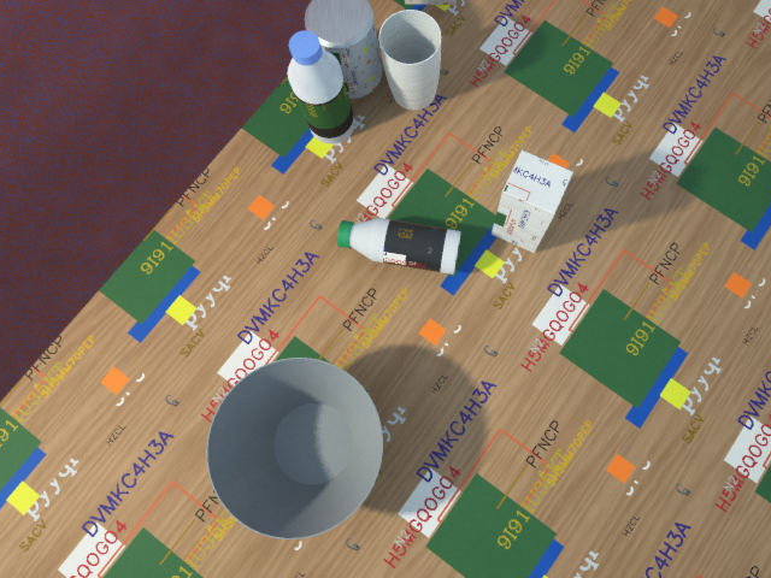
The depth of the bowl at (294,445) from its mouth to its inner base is 8.5 cm.
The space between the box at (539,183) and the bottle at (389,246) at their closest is 3.6 cm.
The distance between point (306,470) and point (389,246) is 25.5 cm.
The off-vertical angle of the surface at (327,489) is 27°.
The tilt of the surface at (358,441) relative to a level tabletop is 62°.
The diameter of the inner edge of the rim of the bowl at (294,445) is 16.3 cm.
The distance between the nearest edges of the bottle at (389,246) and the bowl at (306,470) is 13.7 cm.
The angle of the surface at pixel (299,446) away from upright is 90°.
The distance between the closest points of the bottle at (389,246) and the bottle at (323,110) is 10.8 cm.
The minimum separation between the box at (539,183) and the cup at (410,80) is 14.8 cm.
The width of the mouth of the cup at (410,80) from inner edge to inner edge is 6.4 cm.
